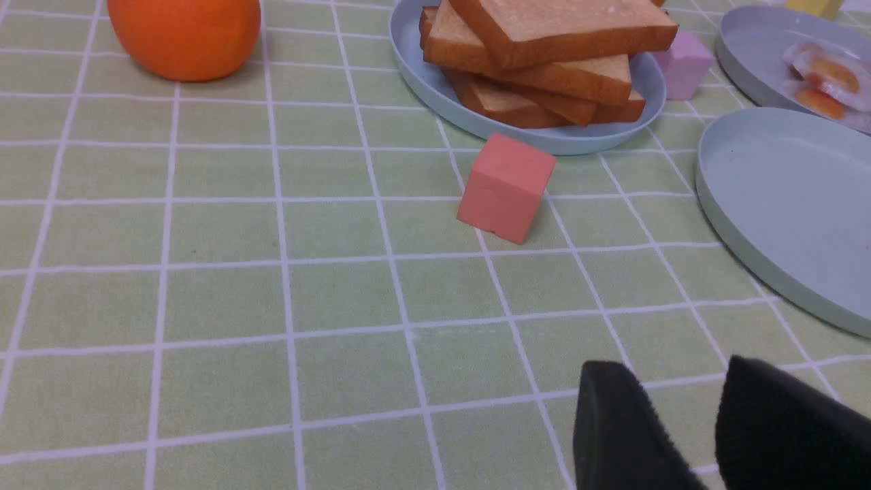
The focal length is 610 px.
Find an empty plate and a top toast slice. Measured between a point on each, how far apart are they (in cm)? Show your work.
Empty plate: pixel (783, 197), depth: about 37.5 cm
Top toast slice: pixel (564, 24), depth: about 33.3 cm
Offset in the image plane: about 16.8 cm
Depth offset = 37.5 - 33.3 = 4.2 cm
Straight-line distance = sqrt(offset in the image plane^2 + depth offset^2) = sqrt(16.8^2 + 4.2^2) = 17.3 cm
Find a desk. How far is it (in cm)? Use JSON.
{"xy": [271, 306], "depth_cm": 24.8}
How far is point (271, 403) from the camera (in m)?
0.220
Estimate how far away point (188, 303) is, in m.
0.241
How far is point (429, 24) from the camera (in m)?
0.371
